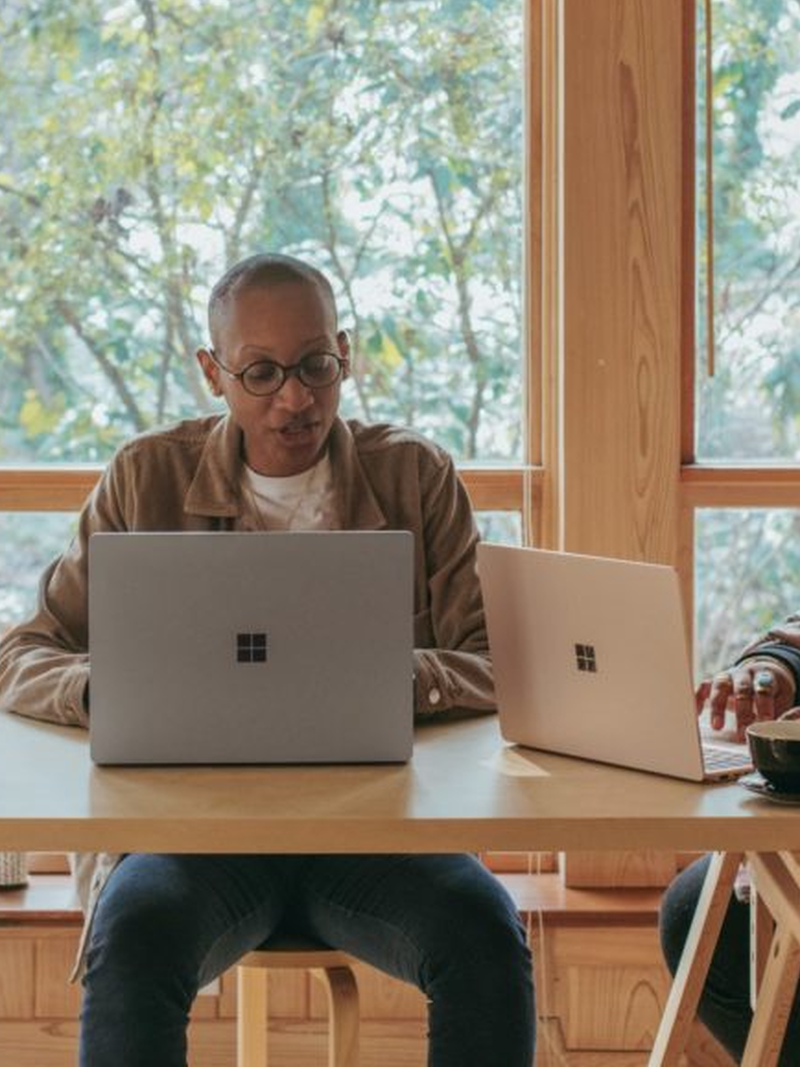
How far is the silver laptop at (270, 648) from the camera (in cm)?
211.5
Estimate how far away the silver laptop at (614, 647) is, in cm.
212.7
